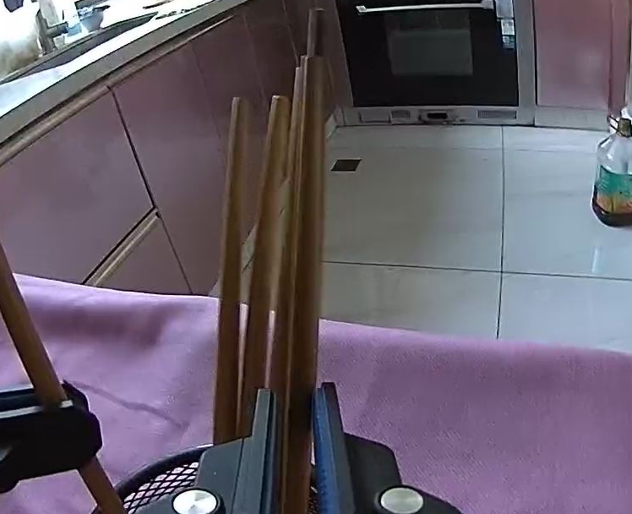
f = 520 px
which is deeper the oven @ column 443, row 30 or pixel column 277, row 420 the oven @ column 443, row 30
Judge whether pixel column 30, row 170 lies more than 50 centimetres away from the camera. yes
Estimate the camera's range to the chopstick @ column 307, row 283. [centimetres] 12.1 centimetres
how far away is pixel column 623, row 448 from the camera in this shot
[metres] 0.207 metres
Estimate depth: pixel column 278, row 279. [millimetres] 123 millimetres
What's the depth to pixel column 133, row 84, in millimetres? 1023 millimetres
